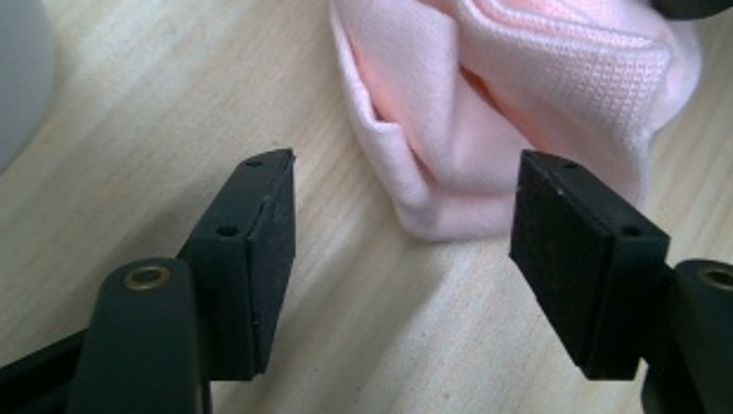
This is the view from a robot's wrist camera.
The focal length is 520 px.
The surface at x=403, y=60 lies at roughly 97 mm from the camera.
Of the pair the surface at x=230, y=332 and the surface at x=228, y=124, the one farther out is the surface at x=228, y=124.
The surface at x=98, y=275 is at a depth of 105 mm.
In this image, the depth of the surface at x=608, y=389 is roughly 132 mm.
Seen from the camera, of the surface at x=693, y=251 and the surface at x=656, y=29 the further one is the surface at x=693, y=251.
